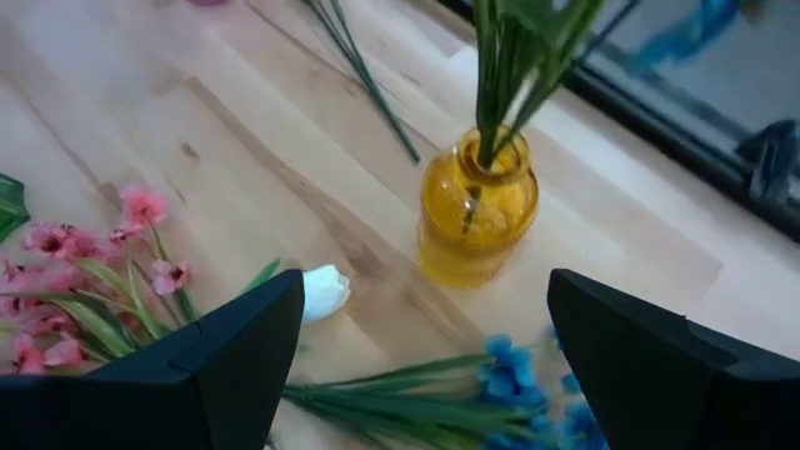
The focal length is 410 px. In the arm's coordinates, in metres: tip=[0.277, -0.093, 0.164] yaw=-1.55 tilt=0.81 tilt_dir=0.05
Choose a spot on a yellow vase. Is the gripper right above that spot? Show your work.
Yellow vase: at (479, 200)
Where the gripper would land: (429, 372)
Error right in the picture: about 0.024 m
Error up in the picture: about 0.072 m
Picture right, in the arm's axes = (cos(yaw), sin(yaw)) = (cos(-1.55), sin(-1.55)) = (0.021, -1.000)
Picture up, in the arm's axes = (-sin(yaw), cos(yaw)) = (1.000, 0.021)
Move = error right * picture right + error up * picture up = 0.024 * (0.021, -1.000) + 0.072 * (1.000, 0.021) = (0.073, -0.022) m
Target = tip + move = (0.277, -0.093) + (0.073, -0.022) = (0.350, -0.115) m
Distance to move = sqrt(0.073^2 + (-0.022)^2) = 0.076 m
Lined up (within 0.02 m)? 0.076 >= 0.02, so no
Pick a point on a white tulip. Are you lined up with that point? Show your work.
White tulip: at (326, 285)
Where the gripper would land: (429, 372)
Error right in the picture: about -0.066 m
Error up in the picture: about 0.051 m
Picture right, in the arm's axes = (cos(yaw), sin(yaw)) = (cos(-1.55), sin(-1.55)) = (0.021, -1.000)
Picture up, in the arm's axes = (-sin(yaw), cos(yaw)) = (1.000, 0.021)
Move = error right * picture right + error up * picture up = -0.066 * (0.021, -1.000) + 0.051 * (1.000, 0.021) = (0.050, 0.067) m
Target = tip + move = (0.277, -0.093) + (0.050, 0.067) = (0.327, -0.026) m
Distance to move = sqrt(0.050^2 + 0.067^2) = 0.084 m
Lined up (within 0.02 m)? 0.084 >= 0.02, so no
